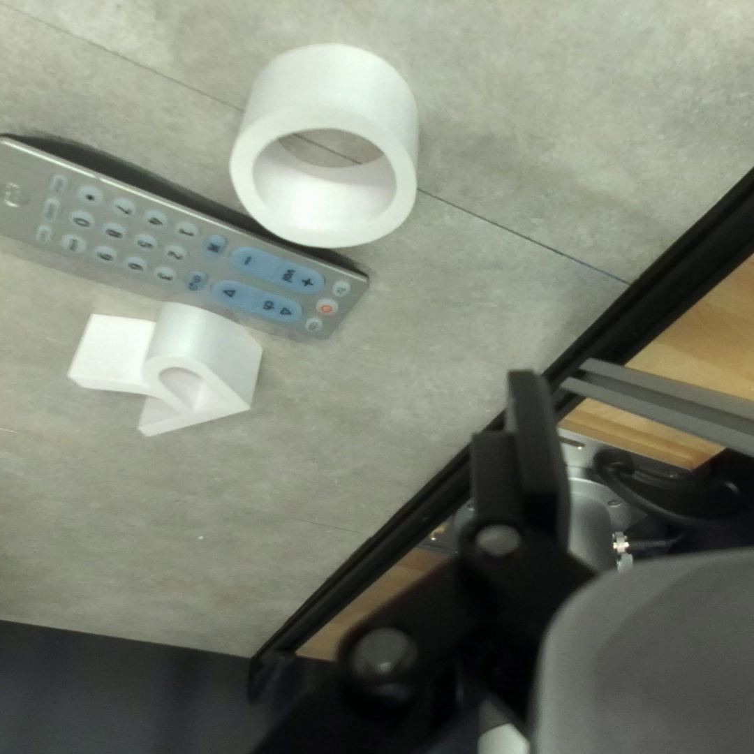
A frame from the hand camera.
- Can I get the width of the white roll seen at column 298, row 217 in inches?
- Just about 2.5 in.
- how far is it the white roll seen at column 298, row 217 to the remote seen at column 151, row 241
Measure in inches.
- I'd say 2.7 in.
